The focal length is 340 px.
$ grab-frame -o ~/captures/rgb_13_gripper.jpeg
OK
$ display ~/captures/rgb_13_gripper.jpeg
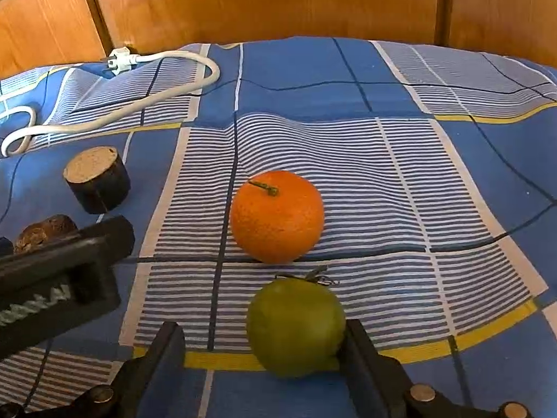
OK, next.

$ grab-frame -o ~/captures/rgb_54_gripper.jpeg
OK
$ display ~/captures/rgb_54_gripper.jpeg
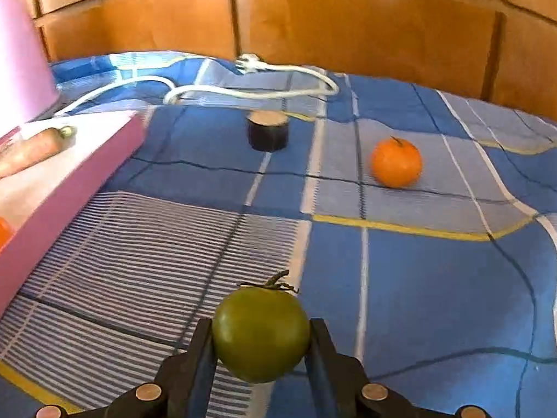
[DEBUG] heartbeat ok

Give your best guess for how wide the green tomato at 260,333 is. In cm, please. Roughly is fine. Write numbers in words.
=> Three centimetres.
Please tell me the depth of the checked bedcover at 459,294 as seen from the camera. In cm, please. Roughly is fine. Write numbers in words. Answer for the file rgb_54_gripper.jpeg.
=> Sixteen centimetres.
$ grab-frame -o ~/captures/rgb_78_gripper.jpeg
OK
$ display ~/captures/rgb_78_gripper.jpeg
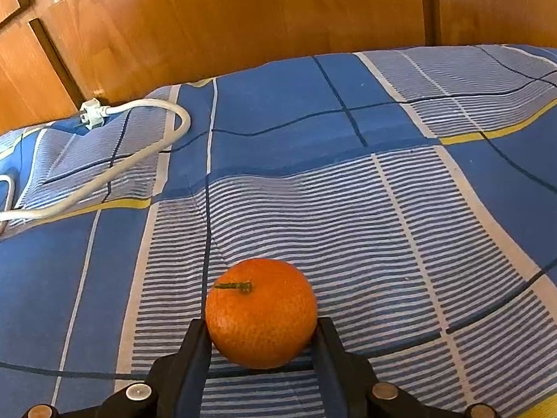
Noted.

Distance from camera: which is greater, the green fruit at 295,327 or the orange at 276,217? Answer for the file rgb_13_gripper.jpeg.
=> The orange.
